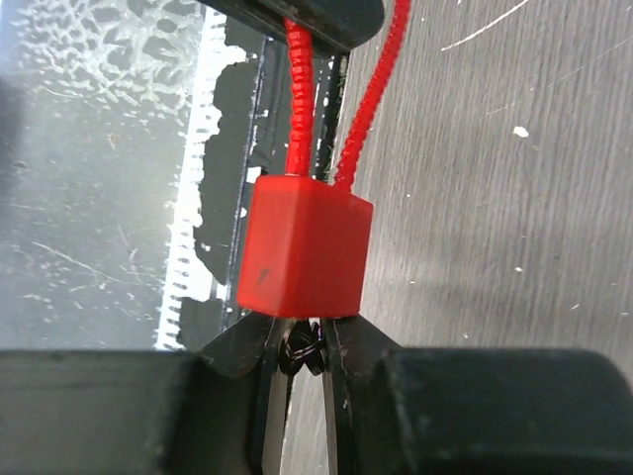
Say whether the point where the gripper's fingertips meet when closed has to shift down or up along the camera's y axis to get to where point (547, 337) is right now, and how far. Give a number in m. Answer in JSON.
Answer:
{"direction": "down", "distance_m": 0.035}

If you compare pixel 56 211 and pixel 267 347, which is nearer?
pixel 267 347

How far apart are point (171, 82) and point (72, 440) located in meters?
0.364

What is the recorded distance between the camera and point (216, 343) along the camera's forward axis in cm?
8.7

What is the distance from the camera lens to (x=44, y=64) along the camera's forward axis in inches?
16.75

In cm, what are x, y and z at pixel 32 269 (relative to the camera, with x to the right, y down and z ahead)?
(-30.6, 3.0, 42.2)

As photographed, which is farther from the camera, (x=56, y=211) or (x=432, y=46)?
(x=56, y=211)

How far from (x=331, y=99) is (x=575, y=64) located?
0.146 metres

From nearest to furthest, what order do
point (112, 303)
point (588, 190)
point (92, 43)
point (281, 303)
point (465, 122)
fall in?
1. point (281, 303)
2. point (588, 190)
3. point (465, 122)
4. point (112, 303)
5. point (92, 43)

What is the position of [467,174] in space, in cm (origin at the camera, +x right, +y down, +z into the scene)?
(9.5, -4.1, 23.5)

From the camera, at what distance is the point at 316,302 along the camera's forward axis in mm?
88

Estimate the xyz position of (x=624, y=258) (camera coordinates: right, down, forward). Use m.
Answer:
(0.163, 0.009, 0.200)

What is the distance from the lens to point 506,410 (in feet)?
0.103

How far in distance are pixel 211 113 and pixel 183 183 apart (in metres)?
0.063

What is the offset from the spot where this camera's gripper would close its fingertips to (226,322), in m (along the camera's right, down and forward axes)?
(-0.065, 0.046, 0.158)

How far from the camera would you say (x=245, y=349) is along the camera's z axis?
82 millimetres

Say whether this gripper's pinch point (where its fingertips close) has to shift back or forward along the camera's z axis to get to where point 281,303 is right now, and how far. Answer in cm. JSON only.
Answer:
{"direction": "back", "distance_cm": 6.7}

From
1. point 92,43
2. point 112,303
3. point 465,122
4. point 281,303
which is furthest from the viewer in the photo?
point 92,43

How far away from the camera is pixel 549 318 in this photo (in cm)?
21.3

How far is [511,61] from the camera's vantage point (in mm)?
227

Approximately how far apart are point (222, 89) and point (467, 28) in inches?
7.36

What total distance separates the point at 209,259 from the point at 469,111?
217 mm

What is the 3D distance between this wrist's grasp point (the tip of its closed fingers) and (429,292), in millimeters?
120

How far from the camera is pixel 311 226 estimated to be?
0.083 meters

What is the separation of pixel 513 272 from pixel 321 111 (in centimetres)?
16.6

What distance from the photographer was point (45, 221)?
41.3cm

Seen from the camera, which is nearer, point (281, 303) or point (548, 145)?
point (281, 303)
